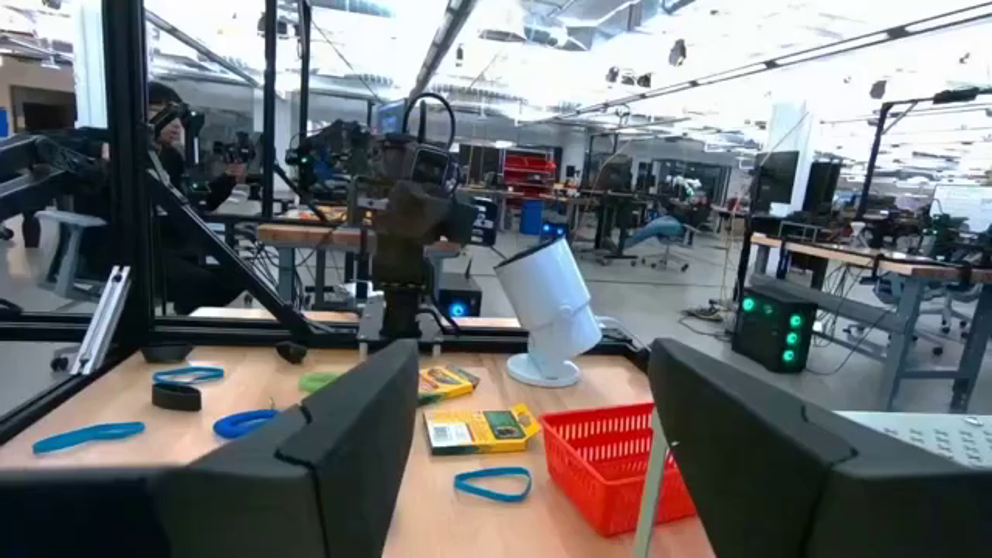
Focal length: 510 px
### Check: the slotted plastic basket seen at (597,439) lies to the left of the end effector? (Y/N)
N

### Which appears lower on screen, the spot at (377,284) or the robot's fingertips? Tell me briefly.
The robot's fingertips are lower in the photo.

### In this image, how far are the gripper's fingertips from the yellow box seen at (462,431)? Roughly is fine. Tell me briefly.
I'd put it at 439mm.

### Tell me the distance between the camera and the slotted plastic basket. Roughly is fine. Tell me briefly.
That's 492mm.

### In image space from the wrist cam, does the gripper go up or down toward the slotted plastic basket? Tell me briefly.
The answer is down.

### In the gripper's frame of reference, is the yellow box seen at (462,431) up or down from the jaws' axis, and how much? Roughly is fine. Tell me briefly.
Move 278mm down.

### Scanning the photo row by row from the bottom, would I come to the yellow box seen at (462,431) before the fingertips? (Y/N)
Y.

